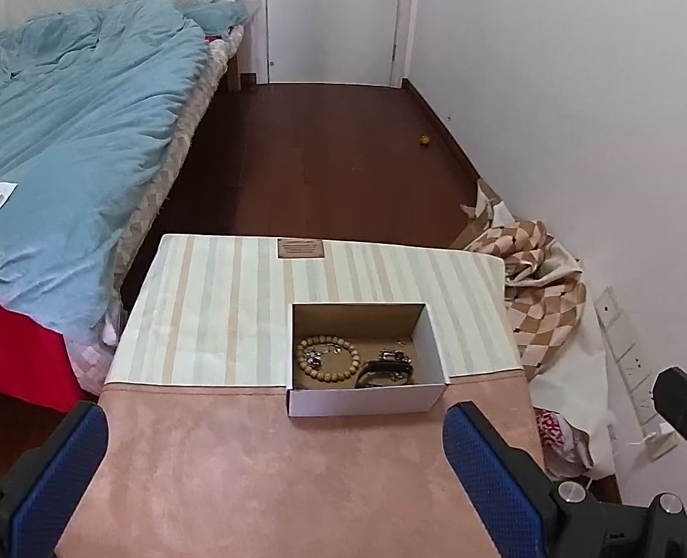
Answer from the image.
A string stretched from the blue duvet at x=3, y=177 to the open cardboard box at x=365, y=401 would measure 0.645 m.
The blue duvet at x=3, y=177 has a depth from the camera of 0.479 m.
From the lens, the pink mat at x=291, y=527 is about 0.377 m away.
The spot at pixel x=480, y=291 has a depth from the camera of 0.654 m.
